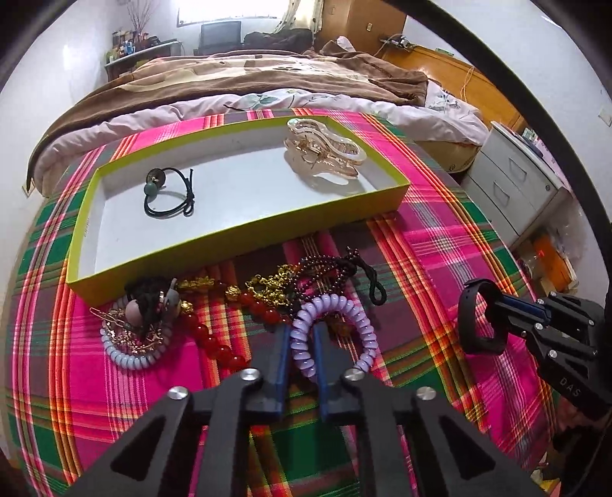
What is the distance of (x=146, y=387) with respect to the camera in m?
0.102

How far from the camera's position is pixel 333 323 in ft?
0.448

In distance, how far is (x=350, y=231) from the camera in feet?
0.617

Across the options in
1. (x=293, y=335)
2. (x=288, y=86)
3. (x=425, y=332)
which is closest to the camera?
(x=293, y=335)

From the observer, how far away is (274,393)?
0.073 metres

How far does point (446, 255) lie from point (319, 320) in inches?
5.68

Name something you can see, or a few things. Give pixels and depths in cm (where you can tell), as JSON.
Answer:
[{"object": "green bead", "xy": [150, 189], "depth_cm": 17.6}, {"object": "purple coil hair tie", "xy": [332, 328]}, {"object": "yellow-green box", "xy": [244, 229], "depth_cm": 13.7}, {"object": "black band", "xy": [477, 321]}]

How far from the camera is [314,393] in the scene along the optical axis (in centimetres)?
11.8

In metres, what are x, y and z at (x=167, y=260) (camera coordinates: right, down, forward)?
(-0.081, -0.004, 0.124)

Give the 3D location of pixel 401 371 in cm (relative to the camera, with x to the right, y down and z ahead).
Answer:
(6.2, 6.6, 12.9)

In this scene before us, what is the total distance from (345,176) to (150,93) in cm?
80.2

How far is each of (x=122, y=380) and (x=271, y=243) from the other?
0.140 metres

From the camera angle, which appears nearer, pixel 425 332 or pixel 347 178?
pixel 425 332

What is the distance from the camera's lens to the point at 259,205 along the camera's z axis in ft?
0.615

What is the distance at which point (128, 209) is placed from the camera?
0.559 ft

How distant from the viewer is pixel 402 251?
0.601ft

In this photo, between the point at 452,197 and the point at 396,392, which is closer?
the point at 396,392

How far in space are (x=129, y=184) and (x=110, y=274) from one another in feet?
0.471
